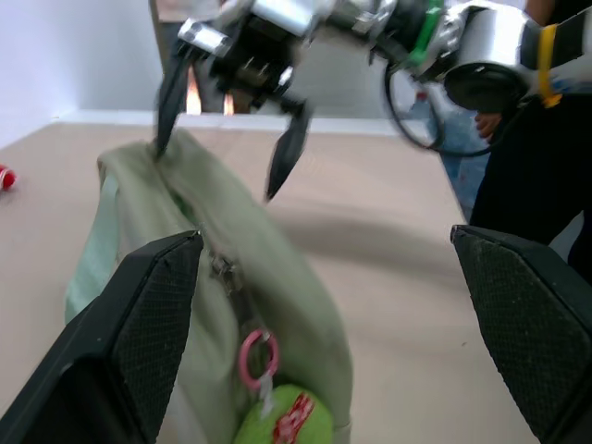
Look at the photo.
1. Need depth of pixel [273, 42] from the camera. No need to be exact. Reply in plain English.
The camera sees pixel [273, 42] at a depth of 247 mm.
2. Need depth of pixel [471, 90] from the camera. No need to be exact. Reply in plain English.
The camera sees pixel [471, 90] at a depth of 310 mm.
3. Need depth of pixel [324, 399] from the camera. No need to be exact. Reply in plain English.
The camera sees pixel [324, 399] at a depth of 176 mm.
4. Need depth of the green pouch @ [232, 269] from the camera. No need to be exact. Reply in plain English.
The camera sees the green pouch @ [232, 269] at a depth of 175 mm.
